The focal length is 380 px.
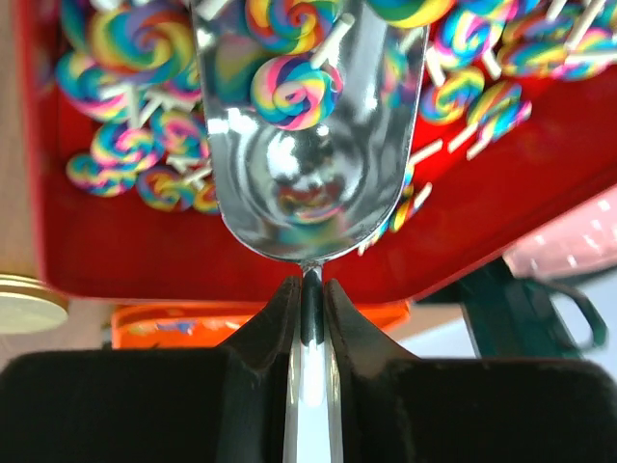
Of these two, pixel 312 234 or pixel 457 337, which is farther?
pixel 457 337

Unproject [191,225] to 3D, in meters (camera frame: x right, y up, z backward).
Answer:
(-0.060, 0.006, -0.183)

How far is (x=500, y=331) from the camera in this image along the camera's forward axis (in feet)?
1.089

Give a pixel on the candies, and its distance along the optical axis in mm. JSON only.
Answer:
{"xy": [294, 91], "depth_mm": 107}

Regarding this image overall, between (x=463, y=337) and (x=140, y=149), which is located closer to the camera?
(x=140, y=149)

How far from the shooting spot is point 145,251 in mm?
164

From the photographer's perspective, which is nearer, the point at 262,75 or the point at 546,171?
the point at 262,75

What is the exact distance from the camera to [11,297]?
236 millimetres

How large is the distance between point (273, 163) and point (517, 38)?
0.113 m

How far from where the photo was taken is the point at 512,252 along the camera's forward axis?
303 mm

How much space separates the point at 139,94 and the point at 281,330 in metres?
0.100

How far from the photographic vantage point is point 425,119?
17.6cm

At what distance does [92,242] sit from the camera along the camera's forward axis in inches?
6.04

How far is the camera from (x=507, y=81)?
17.1 centimetres

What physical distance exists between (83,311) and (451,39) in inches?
12.29

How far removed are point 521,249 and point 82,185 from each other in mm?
312

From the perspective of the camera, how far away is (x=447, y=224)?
227mm

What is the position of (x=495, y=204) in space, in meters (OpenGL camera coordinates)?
(0.097, 0.018, -0.205)
